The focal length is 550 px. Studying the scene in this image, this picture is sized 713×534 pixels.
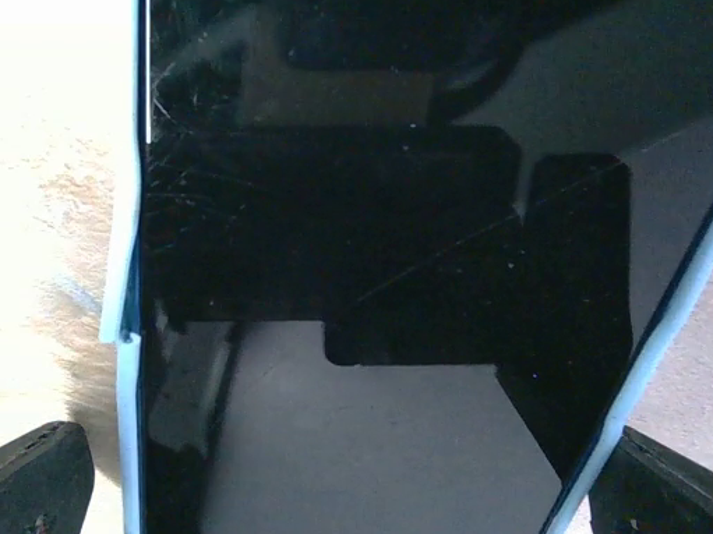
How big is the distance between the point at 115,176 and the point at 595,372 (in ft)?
0.26

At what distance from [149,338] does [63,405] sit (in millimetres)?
25

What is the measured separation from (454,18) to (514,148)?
1.9 cm

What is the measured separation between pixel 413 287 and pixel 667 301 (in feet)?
0.13

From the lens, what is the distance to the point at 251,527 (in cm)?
10.4

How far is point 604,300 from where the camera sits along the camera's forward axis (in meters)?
0.09

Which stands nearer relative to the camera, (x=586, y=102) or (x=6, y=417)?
(x=586, y=102)

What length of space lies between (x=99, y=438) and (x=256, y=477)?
2.9 centimetres

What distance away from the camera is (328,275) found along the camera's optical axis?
0.08 m

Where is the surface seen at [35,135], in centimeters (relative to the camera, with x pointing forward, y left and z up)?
(7.0, 4.2, 1.7)

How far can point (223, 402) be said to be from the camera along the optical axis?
0.292 feet

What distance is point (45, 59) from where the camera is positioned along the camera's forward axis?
0.07 meters

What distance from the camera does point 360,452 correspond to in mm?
97

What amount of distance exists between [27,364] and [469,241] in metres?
0.07

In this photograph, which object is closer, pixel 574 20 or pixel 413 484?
pixel 574 20

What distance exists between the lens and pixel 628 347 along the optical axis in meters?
0.09

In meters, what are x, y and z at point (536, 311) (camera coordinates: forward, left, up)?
(0.086, -0.028, -0.007)

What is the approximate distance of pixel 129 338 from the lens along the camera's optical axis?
8.2 centimetres

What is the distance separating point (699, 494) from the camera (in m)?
0.07

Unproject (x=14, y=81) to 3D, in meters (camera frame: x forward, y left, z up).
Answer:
(0.066, 0.043, 0.023)
